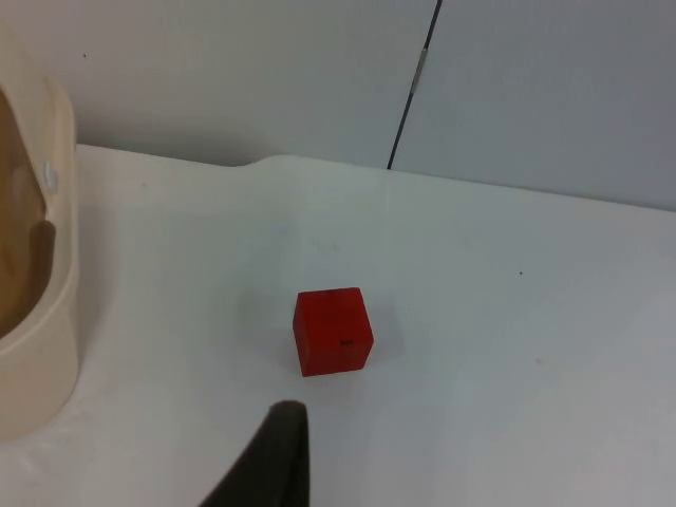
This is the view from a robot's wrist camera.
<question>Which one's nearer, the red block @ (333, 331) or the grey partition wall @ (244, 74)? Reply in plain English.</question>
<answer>the red block</answer>
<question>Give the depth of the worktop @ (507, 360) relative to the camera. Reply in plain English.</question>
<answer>Its depth is about 54 centimetres.</answer>
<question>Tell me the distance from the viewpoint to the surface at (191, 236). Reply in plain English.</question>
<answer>The depth is 58 centimetres.</answer>
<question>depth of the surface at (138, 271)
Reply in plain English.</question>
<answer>Approximately 54 centimetres.</answer>
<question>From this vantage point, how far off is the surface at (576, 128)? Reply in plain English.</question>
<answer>60 centimetres from the camera.</answer>
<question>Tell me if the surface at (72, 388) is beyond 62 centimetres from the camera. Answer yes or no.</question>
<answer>no</answer>
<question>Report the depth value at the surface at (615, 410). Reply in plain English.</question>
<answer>Estimated at 53 centimetres.</answer>
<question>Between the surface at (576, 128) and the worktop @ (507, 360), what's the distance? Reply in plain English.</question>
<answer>The distance is about 23 centimetres.</answer>
